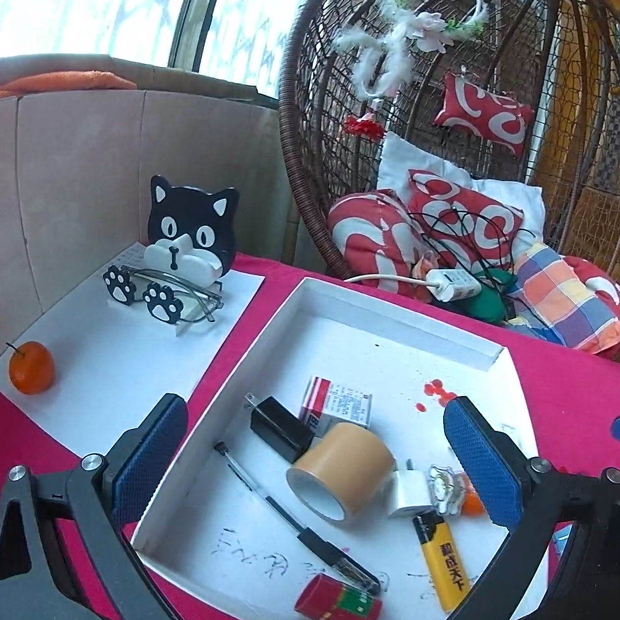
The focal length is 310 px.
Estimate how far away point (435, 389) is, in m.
0.29
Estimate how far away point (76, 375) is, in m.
0.21
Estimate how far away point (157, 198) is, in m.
0.30
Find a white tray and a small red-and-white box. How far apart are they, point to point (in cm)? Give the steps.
White tray: pixel (209, 535), depth ≈ 14.4 cm
Small red-and-white box: pixel (329, 404), depth ≈ 21.1 cm
Difference across the image ≈ 10.2 cm
Depth difference = 21.1 - 14.4 = 6.7 cm
Straight-line distance = √(difference across the image² + depth difference²) = √(10.2² + 6.7²) = 12.2 cm
